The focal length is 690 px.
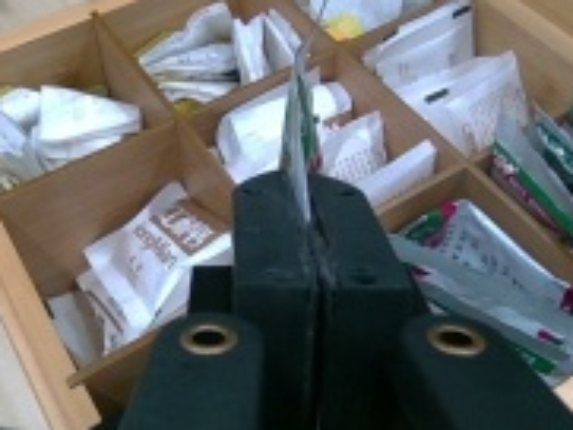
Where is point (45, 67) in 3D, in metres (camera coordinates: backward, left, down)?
(-0.272, 0.098, -0.060)

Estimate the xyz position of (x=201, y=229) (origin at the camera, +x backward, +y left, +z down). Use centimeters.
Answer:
(-22.9, 2.9, 0.5)

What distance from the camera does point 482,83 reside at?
0.892 ft

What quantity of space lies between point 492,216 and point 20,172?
156 millimetres

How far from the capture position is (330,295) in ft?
0.255

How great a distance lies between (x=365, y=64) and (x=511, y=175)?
0.226ft

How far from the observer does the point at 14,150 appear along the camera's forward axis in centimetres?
22.5

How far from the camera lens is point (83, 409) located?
17.5 cm

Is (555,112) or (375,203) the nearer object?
(375,203)

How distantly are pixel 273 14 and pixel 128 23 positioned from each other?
0.061 metres

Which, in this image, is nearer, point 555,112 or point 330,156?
point 330,156

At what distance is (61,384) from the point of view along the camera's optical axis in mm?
178

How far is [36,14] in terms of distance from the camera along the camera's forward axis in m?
0.384

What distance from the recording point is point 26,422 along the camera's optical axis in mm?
246

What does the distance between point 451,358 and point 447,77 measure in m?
0.225

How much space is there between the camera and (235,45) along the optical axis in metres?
0.271

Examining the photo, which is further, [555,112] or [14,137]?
[555,112]
